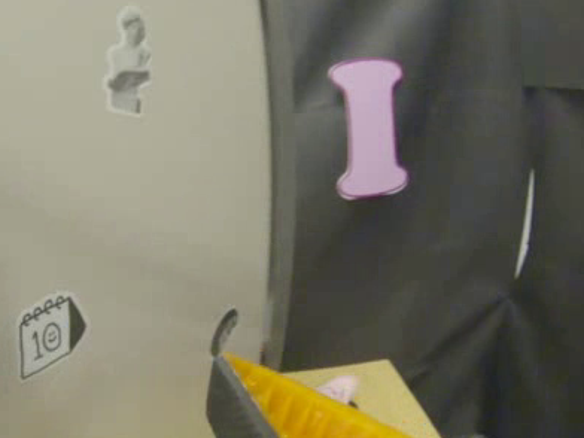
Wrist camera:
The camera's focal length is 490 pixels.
Between the spot at [468, 377] and the spot at [382, 27], the greater distance from the camera belongs to the spot at [468, 377].
The depth of the spot at [332, 219] exceeds that of the spot at [270, 347] by 51.5 cm.
Between the spot at [455, 321] and the spot at [397, 78], the one more in the foreground is the spot at [397, 78].
The spot at [408, 167] and the spot at [468, 377] sit about 67.7 cm from each other.
The distance from the camera to the spot at [408, 167] is 98.5 cm.
As the crow flies, the spot at [270, 347] to the spot at [397, 78] is 68.1 cm.
